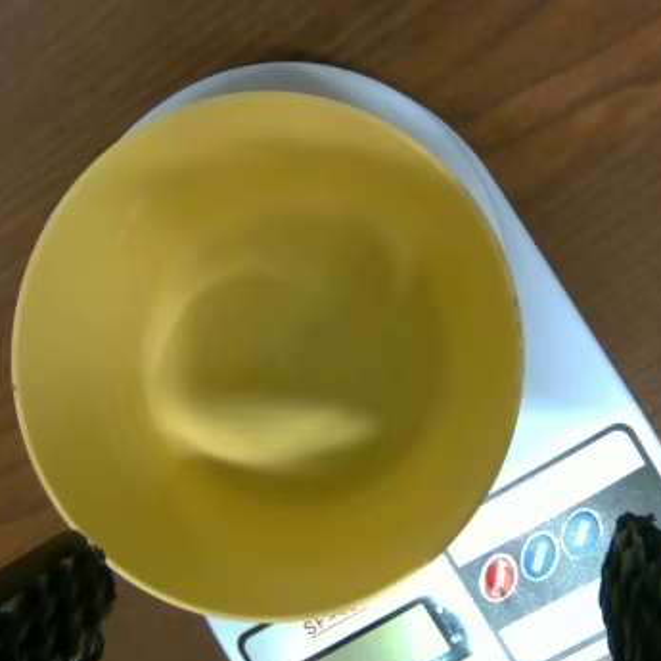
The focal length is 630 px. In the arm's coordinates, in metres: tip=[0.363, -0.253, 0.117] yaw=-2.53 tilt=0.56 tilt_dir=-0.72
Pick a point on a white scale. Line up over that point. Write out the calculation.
White scale: pixel (489, 623)
Where the gripper would land: (389, 499)
Offset right in the image ≈ 0.028 m
Offset up in the image ≈ -0.044 m
Image right, in the arm's axes = (cos(yaw), sin(yaw)) = (cos(-2.53), sin(-2.53)) = (-0.819, -0.574)
Image up, in the arm's axes = (-sin(yaw), cos(yaw)) = (0.574, -0.819)
Move = offset right × image right + offset up × image up = 0.028 × (-0.819, -0.574) + (-0.044) × (0.574, -0.819) = (-0.048, 0.020) m
Target = tip + move = (0.363, -0.253) + (-0.048, 0.020) = (0.315, -0.233) m
Distance to move = √((-0.048)² + 0.020²) = 0.052 m
Lined up to begin with (within 0.02 m)? 0.052 ≥ 0.02, so no
